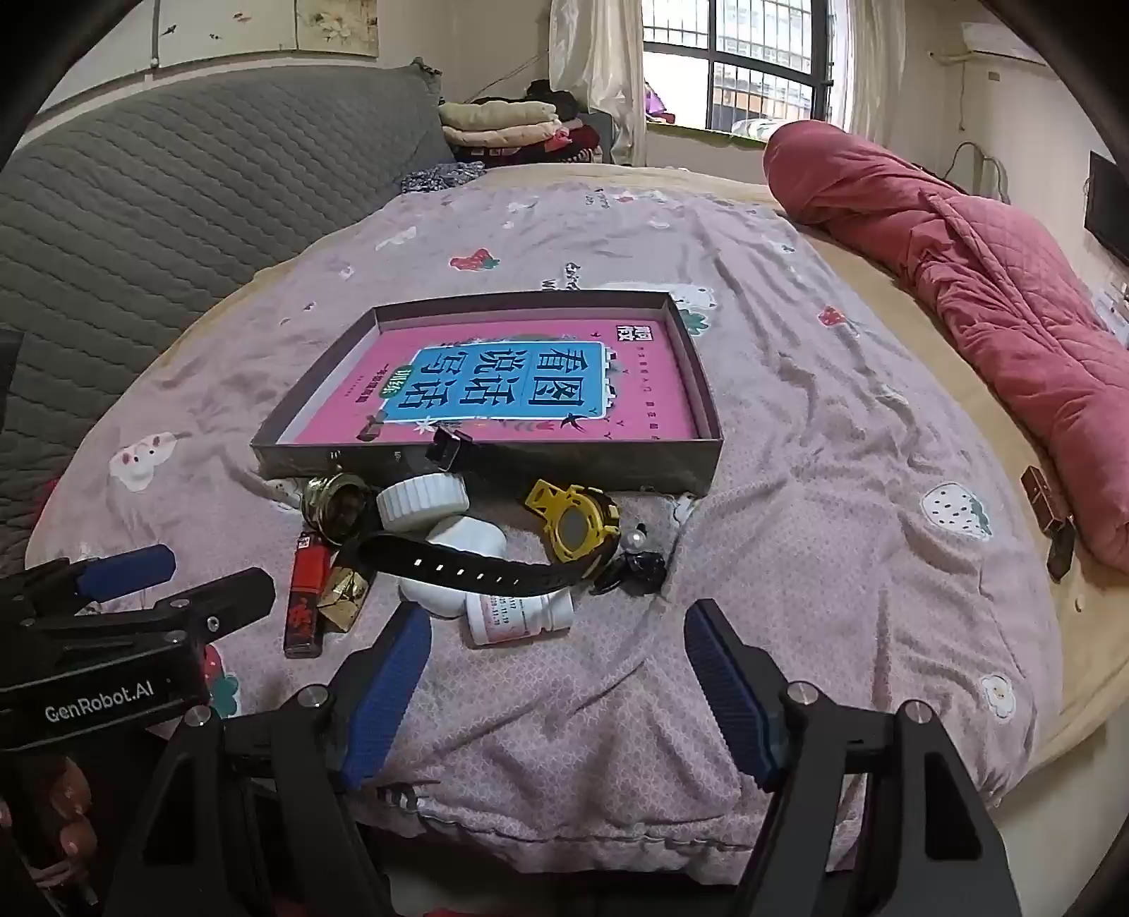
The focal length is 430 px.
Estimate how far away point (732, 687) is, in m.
0.079
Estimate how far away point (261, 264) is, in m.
0.669
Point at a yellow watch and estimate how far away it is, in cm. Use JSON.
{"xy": [571, 526], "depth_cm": 22.3}
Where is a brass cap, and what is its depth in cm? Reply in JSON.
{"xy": [339, 503], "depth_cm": 23.0}
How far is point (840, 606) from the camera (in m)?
0.185
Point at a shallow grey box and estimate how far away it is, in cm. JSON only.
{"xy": [647, 465], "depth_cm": 22.9}
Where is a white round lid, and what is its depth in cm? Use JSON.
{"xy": [423, 500], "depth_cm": 20.9}
